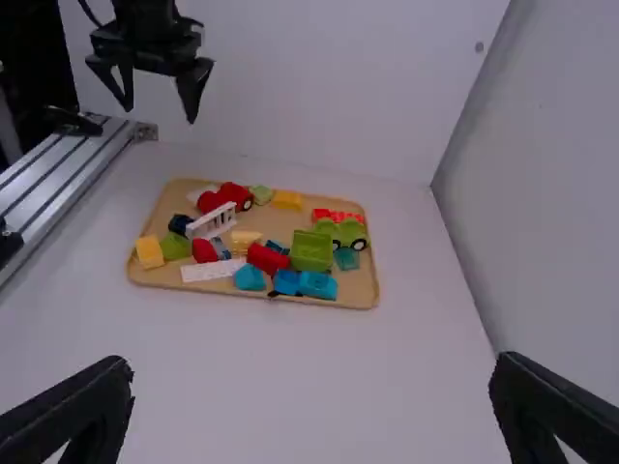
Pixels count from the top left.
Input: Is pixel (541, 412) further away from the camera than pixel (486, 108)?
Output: No
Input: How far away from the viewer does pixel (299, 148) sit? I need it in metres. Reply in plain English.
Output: Close to 0.835 metres.
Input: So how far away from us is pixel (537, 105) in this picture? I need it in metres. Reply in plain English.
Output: About 0.578 metres.
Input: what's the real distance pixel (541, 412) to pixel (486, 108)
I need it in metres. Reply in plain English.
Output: Close to 0.768 metres.
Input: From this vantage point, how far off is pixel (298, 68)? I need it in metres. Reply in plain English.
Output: The depth is 0.727 metres.
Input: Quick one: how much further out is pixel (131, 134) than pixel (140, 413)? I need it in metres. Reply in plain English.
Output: 0.377 metres more distance.
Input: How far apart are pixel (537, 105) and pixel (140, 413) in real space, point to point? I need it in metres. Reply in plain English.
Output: Close to 0.683 metres.
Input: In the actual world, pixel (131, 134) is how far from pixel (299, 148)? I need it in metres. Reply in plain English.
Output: It comes to 0.352 metres.
